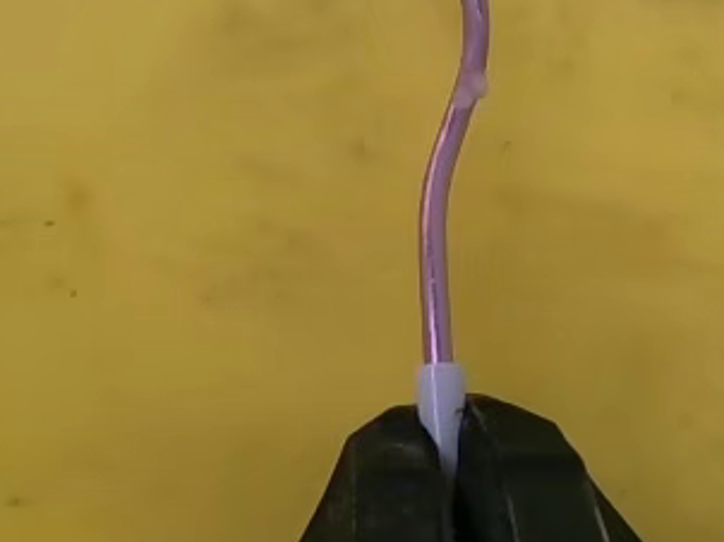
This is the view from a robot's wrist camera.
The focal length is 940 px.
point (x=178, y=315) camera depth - 128 millimeters
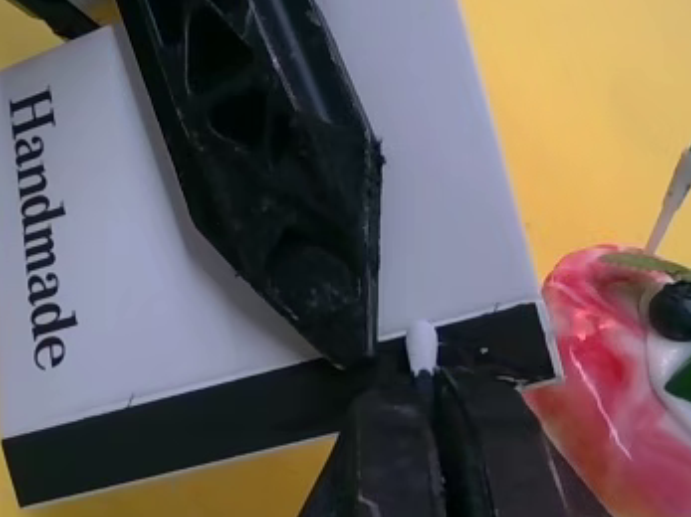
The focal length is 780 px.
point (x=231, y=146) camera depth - 109 millimeters
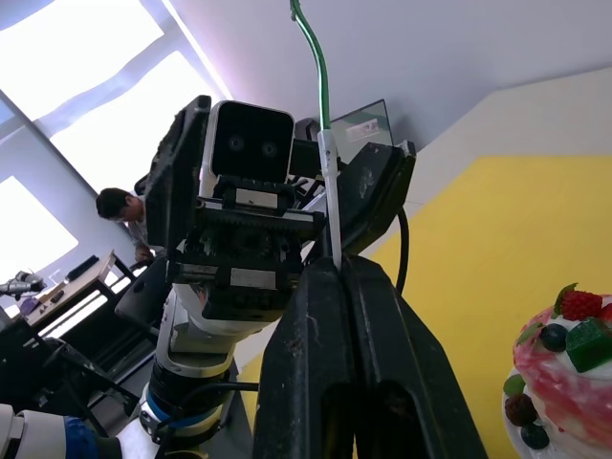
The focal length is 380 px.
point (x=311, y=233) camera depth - 165 millimeters
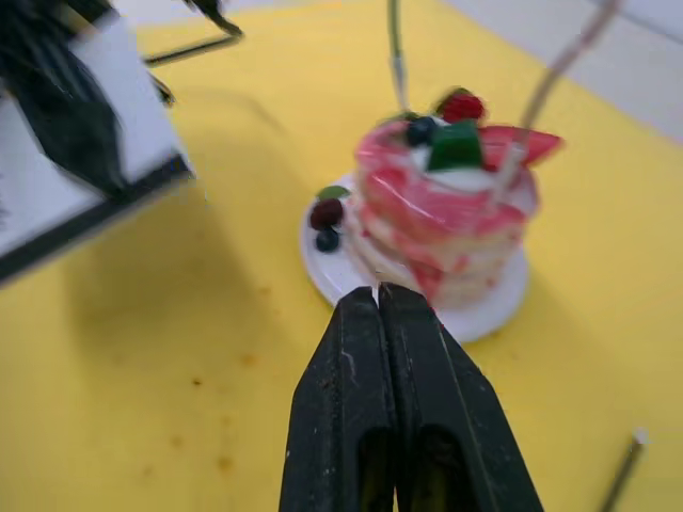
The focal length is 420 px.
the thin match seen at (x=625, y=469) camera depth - 177 millimeters
